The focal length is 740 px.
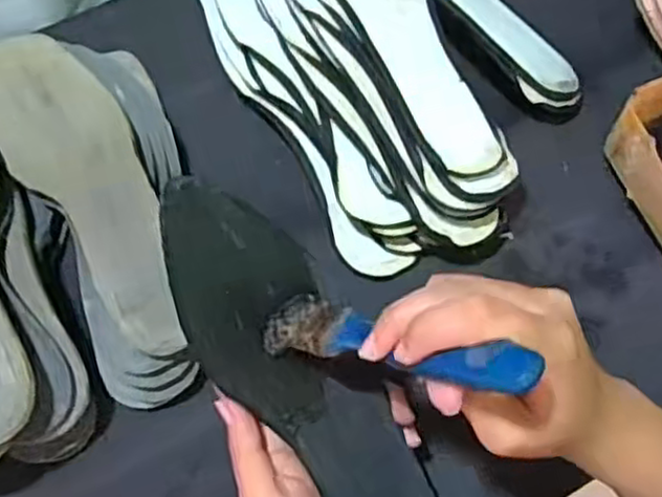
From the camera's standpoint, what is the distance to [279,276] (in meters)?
0.376

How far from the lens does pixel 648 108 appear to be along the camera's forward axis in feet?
1.492

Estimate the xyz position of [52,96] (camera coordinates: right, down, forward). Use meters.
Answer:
(-0.180, -0.098, 0.509)

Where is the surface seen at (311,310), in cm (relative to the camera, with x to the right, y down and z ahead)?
(-0.9, 3.0, 35.9)

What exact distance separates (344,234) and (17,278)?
200mm

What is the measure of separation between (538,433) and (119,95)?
363 mm

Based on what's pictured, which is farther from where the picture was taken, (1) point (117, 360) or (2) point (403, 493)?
(1) point (117, 360)

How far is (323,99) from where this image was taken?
494mm

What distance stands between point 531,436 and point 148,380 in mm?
242

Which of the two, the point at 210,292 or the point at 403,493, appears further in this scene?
the point at 403,493

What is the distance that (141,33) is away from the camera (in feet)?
1.840

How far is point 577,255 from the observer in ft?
1.619

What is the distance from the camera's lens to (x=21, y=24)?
2.422ft

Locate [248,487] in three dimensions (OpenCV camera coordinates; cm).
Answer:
(-3.9, 11.5, 36.0)

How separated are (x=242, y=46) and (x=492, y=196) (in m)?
0.204

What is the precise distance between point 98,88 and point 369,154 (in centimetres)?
18.6

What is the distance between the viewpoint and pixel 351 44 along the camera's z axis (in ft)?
1.571

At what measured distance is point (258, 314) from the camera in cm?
37.2

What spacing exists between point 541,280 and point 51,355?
305 millimetres

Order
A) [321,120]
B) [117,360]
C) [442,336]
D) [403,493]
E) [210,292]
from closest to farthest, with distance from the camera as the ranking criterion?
[442,336] < [210,292] < [403,493] < [117,360] < [321,120]

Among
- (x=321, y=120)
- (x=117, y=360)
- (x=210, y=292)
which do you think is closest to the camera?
(x=210, y=292)

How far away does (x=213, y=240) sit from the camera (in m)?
0.364

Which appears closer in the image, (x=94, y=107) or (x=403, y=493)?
(x=403, y=493)
